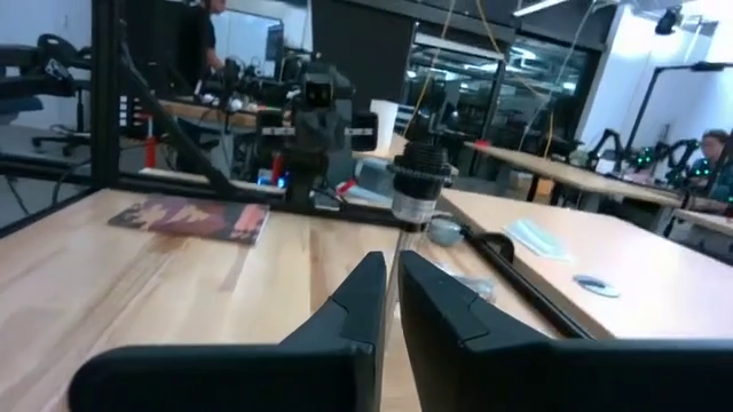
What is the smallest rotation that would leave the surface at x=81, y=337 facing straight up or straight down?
0 deg.
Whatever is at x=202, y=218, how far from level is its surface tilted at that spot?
2 deg.
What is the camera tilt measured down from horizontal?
16 deg.
